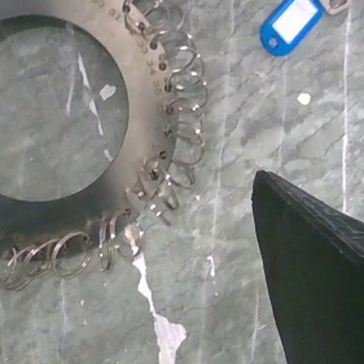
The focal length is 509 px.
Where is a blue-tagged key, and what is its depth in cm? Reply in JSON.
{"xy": [289, 21], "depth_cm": 28.3}
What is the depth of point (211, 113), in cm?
26.7
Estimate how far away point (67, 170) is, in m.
0.244
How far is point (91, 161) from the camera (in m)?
0.248
